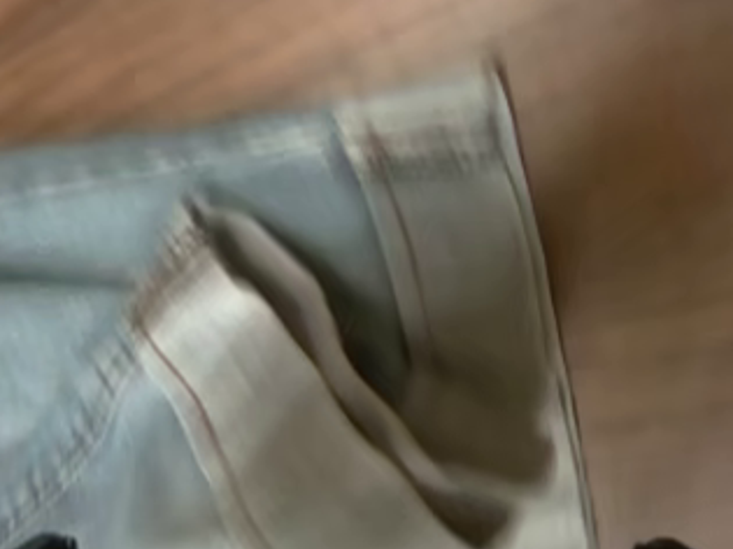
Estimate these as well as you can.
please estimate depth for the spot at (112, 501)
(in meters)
0.219 m.
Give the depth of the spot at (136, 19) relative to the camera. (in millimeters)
185 mm.
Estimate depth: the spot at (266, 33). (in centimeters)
17.9 cm.
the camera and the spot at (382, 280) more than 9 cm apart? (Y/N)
Y.
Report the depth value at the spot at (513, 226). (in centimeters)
17.9 cm.
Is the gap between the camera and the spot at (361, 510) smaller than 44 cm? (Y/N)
Y.
